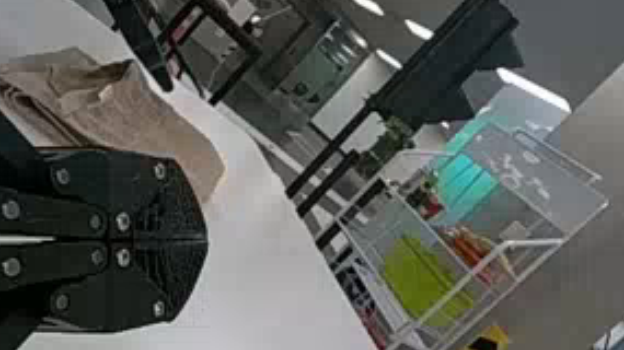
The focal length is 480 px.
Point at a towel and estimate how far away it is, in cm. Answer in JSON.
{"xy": [90, 103], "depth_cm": 44.8}
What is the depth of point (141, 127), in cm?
50.4
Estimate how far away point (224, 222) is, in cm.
60.1
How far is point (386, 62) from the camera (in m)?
8.793
